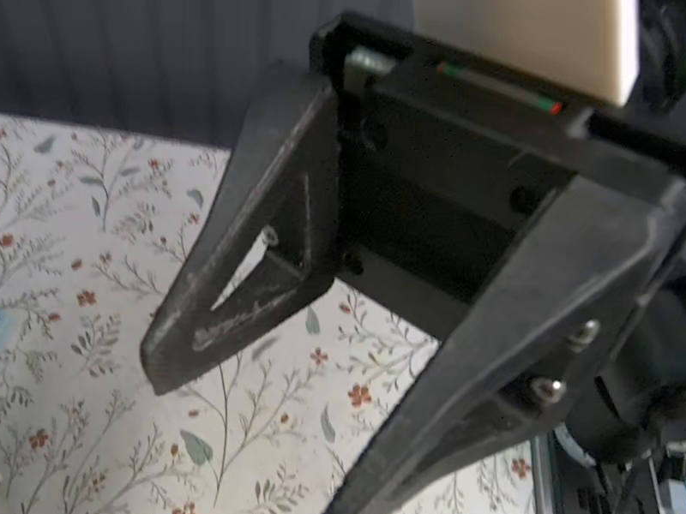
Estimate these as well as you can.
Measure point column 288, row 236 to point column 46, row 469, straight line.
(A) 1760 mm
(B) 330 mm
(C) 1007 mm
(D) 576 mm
(B) 330 mm

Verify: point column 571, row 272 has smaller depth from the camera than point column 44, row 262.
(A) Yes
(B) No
(A) Yes

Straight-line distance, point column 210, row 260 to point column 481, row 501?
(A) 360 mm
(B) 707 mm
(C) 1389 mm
(A) 360 mm

